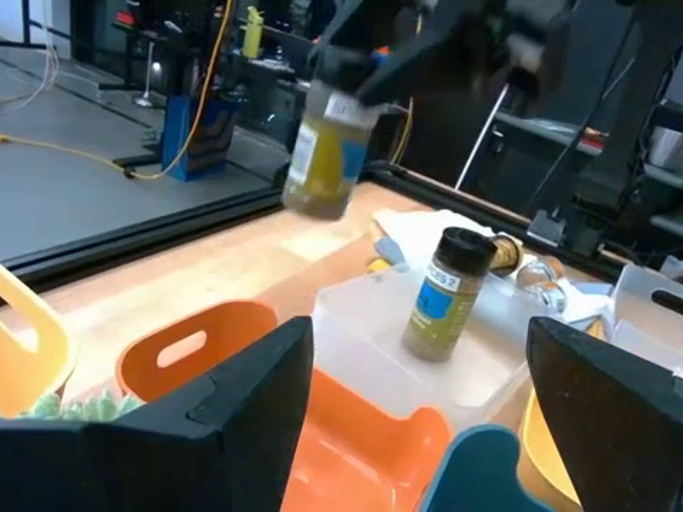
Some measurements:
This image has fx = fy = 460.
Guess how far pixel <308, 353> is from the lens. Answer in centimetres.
10.0 centimetres
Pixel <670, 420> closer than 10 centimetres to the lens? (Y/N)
Y
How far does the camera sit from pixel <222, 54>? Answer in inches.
98.0 inches
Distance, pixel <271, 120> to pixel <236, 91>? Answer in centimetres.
57.3 centimetres
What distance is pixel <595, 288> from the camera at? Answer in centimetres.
55.9 centimetres
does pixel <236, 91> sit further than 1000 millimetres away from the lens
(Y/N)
Y
